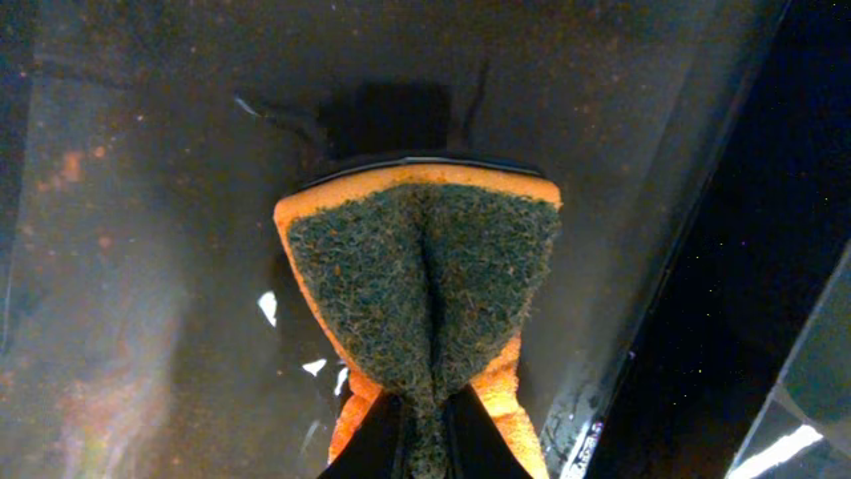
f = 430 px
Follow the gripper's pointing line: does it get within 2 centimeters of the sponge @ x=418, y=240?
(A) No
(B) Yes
A
